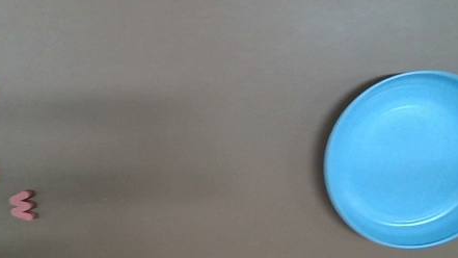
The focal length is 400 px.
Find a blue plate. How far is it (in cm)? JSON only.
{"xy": [420, 153], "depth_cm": 44.8}
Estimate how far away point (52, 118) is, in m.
0.455
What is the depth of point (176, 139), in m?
0.456
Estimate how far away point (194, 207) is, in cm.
47.0
